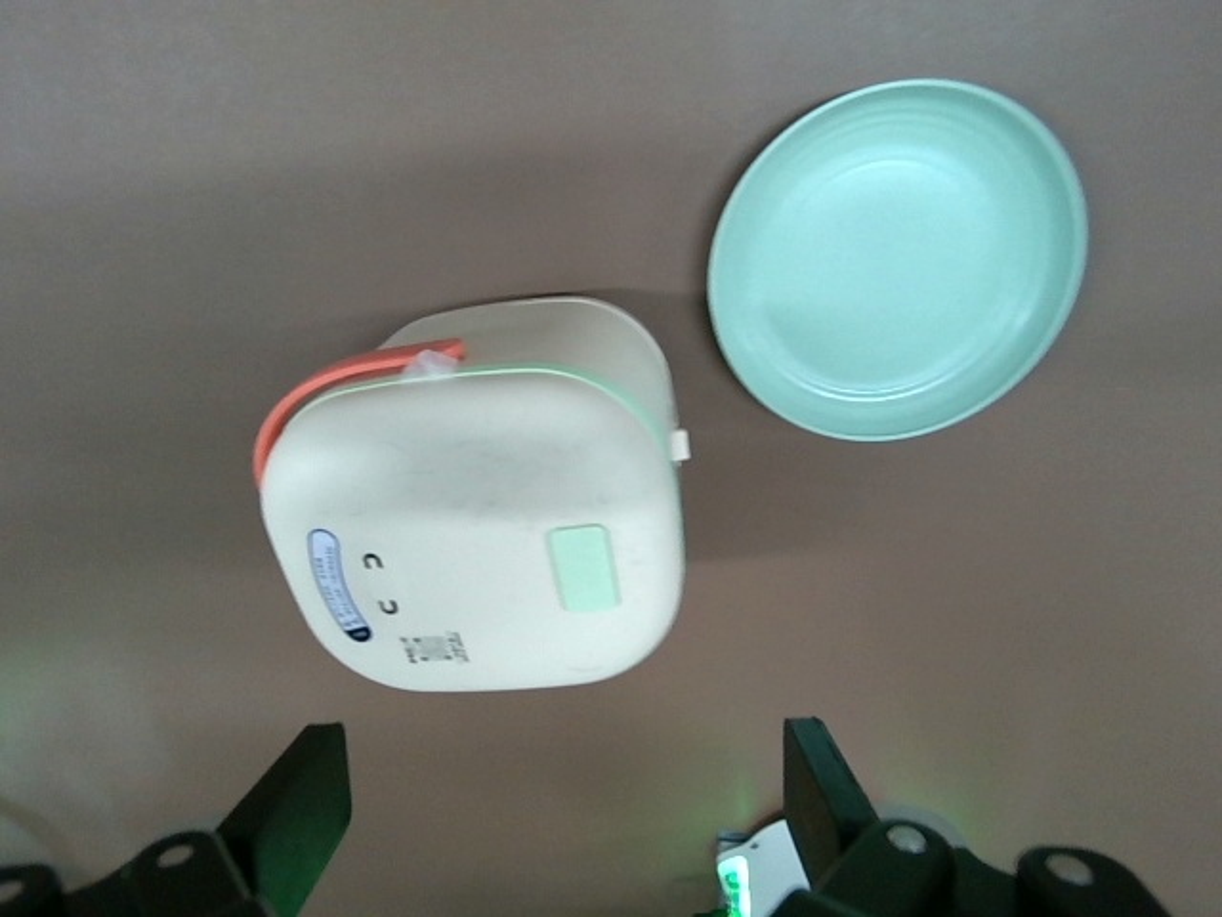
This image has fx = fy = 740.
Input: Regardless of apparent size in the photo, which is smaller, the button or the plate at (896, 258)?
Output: the button
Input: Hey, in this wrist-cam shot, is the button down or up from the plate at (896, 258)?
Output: down
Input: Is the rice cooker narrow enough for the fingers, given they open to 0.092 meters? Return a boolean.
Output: false
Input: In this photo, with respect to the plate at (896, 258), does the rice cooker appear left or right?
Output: left
